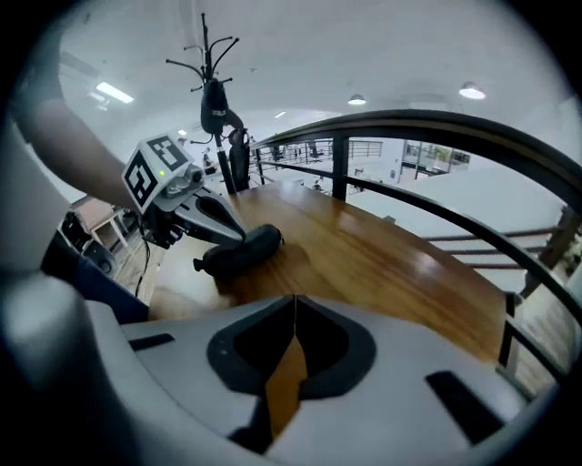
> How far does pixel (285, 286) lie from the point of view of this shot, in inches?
8.4 inches from the camera.
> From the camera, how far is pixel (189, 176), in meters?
Approximately 0.156 meters.
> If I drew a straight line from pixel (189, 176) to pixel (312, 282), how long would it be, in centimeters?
24.4 centimeters
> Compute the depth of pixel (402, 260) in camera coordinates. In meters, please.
About 0.217 meters from the camera.
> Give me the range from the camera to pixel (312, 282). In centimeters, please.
That's 21.4 centimeters.
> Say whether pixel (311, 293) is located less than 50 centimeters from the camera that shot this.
yes
